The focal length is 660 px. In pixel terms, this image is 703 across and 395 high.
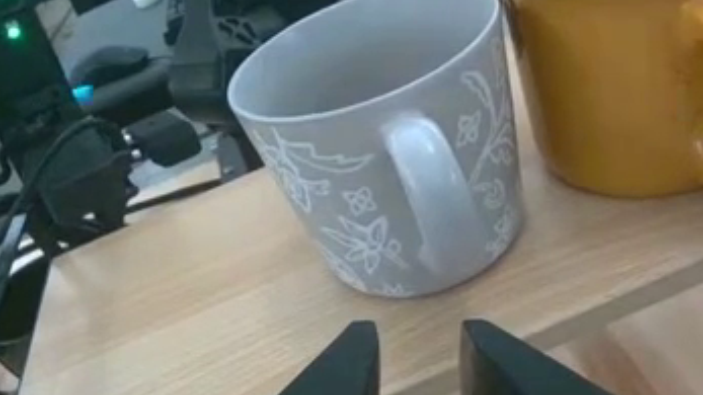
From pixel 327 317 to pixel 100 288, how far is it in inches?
5.71

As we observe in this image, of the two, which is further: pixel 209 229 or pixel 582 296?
pixel 209 229

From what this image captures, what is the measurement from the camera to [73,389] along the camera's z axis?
0.283m

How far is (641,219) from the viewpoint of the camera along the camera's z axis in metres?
0.249

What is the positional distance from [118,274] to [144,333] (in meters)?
0.061

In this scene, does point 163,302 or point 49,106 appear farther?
point 49,106

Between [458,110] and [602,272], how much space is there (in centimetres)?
8.3

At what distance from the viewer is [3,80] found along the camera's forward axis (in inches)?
15.84

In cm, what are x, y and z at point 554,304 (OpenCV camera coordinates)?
(7.2, 3.8, 23.1)

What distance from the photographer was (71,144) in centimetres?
40.5

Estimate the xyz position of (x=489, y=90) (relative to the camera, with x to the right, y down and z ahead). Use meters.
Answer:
(0.045, -0.035, 0.215)

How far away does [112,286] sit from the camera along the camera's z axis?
0.337 metres

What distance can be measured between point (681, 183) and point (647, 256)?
0.034m

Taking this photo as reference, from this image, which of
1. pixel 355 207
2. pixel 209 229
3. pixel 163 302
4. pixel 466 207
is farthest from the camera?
pixel 209 229

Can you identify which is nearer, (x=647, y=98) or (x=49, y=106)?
(x=647, y=98)

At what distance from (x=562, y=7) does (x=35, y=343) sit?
28.4 cm

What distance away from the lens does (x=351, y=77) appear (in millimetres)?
281

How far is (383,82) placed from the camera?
28.2 centimetres

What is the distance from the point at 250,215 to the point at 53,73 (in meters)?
0.178

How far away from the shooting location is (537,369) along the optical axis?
8.3cm

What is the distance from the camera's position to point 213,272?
1.032 feet

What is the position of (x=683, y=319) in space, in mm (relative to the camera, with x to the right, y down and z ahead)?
(192, 70, 375)

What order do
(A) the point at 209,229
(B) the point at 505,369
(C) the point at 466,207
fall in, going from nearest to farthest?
1. (B) the point at 505,369
2. (C) the point at 466,207
3. (A) the point at 209,229
